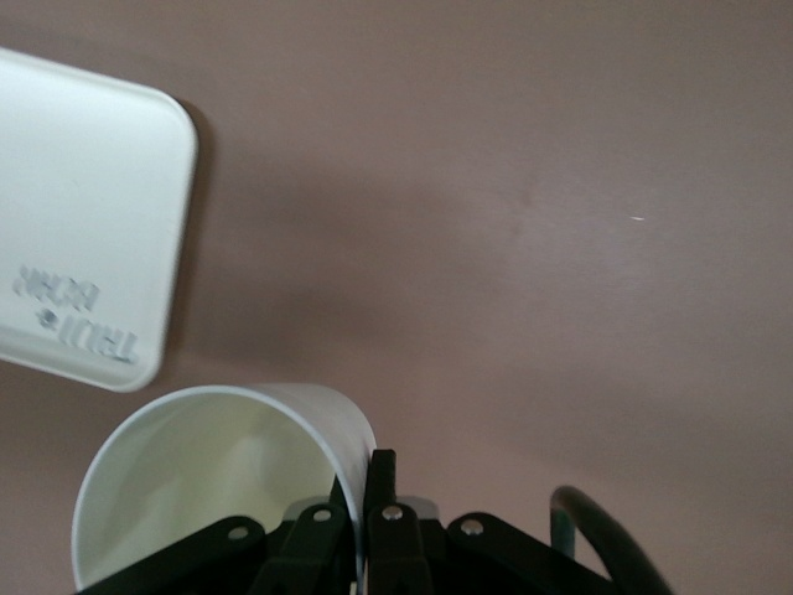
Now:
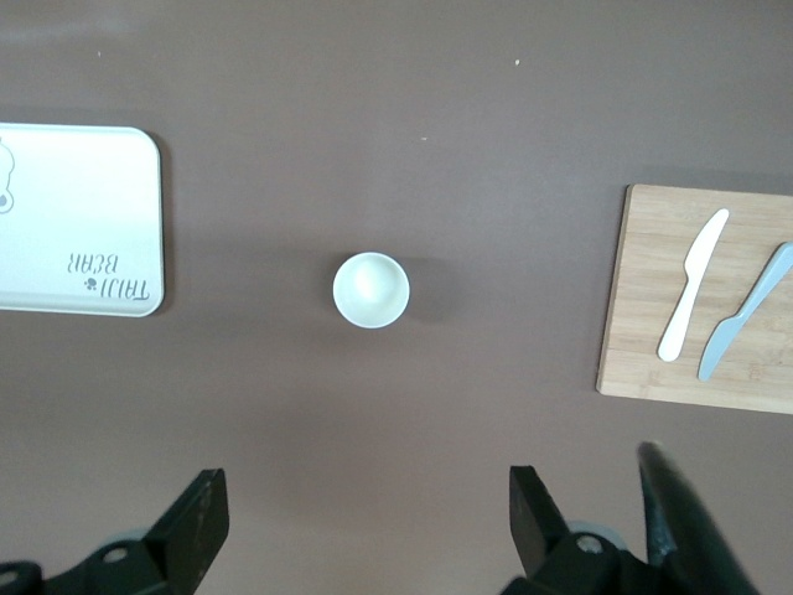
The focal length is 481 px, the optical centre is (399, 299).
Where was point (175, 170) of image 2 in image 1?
[217, 173]
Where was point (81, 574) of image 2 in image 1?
on the gripper
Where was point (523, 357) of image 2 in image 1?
[697, 574]
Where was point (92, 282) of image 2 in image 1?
[49, 315]
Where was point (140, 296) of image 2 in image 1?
[122, 356]
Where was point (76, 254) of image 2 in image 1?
[30, 268]
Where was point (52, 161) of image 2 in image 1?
[17, 114]
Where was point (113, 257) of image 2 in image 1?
[90, 286]
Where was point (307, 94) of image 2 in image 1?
[466, 99]
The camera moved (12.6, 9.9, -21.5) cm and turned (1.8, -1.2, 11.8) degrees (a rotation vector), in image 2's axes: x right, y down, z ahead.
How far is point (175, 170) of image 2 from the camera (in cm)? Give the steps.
In image 1: (217, 173)
Lens distortion: small
Without the rotation = (217, 173) rotated by (-1.8, 1.2, -11.8) degrees = (209, 228)
Shift in y = 228 - 170 = 58 px
Pixels from centre = 228 - 299 = -71 px
Depth = (focal length × move down - pixels from centre × move ahead) / shift = (481 × 9.9 - (-71) × (-21.5)) / 58 = (4761.9 - 1526.5) / 58 = 3235.4 / 58 = 55.8 cm
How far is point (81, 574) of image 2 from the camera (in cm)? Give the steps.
In image 1: it moves with the camera, so can't triangulate
Depth ≈ 10.0 cm
